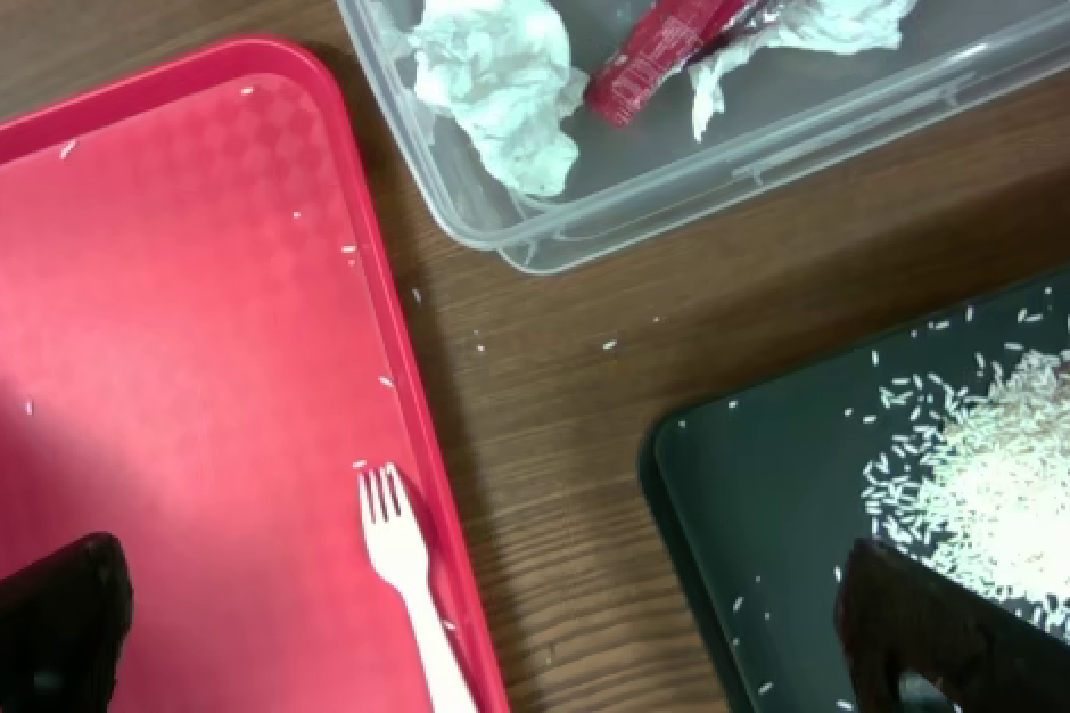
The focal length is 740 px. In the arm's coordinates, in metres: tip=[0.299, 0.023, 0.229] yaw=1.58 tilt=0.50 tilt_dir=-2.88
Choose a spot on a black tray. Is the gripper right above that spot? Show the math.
Black tray: at (754, 484)
Going straight down, the gripper lands at: (555, 411)
Gap right in the image ~ 0.085 m
Gap up in the image ~ -0.029 m
Image right, in the arm's axes = (cos(yaw), sin(yaw)) = (cos(1.58), sin(1.58)) = (-0.009, 1.000)
Image up, in the arm's axes = (-sin(yaw), cos(yaw)) = (-1.000, -0.009)
Move = gap right * image right + gap up * image up = 0.085 * (-0.009, 1.000) + (-0.029) * (-1.000, -0.009) = (0.028, 0.085) m
Goal = tip + move = (0.299, 0.023) + (0.028, 0.085) = (0.327, 0.108) m
Length of the move = sqrt(0.028**2 + 0.085**2) = 0.089 m
Lined up (within 0.02 m)? 0.089 >= 0.02, so no
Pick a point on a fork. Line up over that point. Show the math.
Fork: at (390, 527)
Going straight down, the gripper lands at: (555, 411)
Gap right in the image ~ -0.073 m
Gap up in the image ~ -0.052 m
Image right, in the arm's axes = (cos(yaw), sin(yaw)) = (cos(1.58), sin(1.58)) = (-0.009, 1.000)
Image up, in the arm's axes = (-sin(yaw), cos(yaw)) = (-1.000, -0.009)
Move = gap right * image right + gap up * image up = -0.073 * (-0.009, 1.000) + (-0.052) * (-1.000, -0.009) = (0.053, -0.073) m
Goal = tip + move = (0.299, 0.023) + (0.053, -0.073) = (0.352, -0.050) m
Length of the move = sqrt(0.053**2 + (-0.073)**2) = 0.090 m
Lined up to begin with (within 0.02 m)? 0.090 >= 0.02, so no
